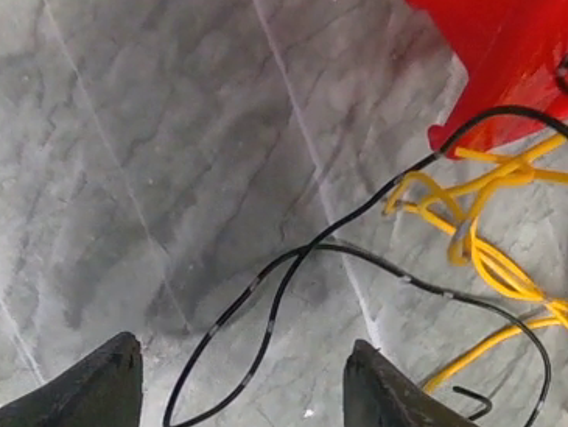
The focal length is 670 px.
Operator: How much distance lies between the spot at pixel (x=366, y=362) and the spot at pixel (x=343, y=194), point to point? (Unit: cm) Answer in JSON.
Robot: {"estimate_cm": 4.8}
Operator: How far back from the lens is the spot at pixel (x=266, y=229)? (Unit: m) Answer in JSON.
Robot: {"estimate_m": 0.155}
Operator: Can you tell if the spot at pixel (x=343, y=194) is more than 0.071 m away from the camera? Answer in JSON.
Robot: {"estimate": true}
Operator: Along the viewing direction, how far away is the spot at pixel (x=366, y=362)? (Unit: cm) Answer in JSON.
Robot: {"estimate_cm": 12.2}
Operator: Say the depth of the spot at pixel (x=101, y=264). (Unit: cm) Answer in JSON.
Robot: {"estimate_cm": 14.7}
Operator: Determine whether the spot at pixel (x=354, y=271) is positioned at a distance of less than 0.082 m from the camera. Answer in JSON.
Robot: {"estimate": false}
